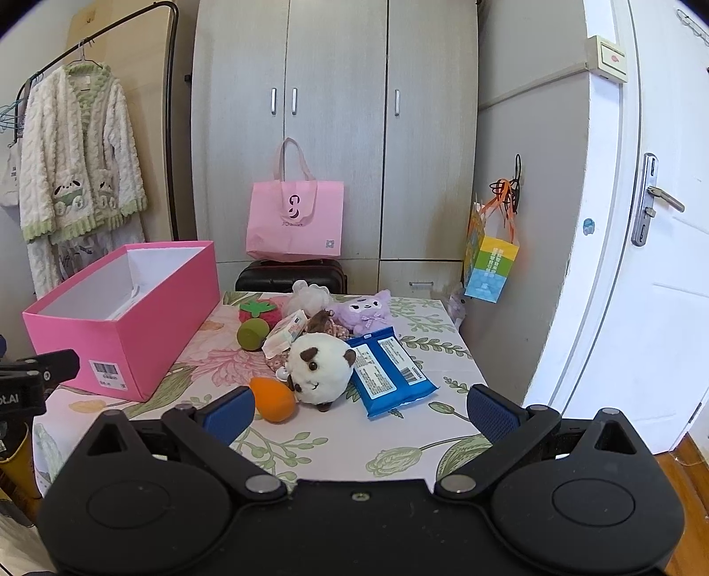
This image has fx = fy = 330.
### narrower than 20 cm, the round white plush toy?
yes

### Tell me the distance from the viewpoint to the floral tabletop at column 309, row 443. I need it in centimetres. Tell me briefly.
Maybe 30 cm.

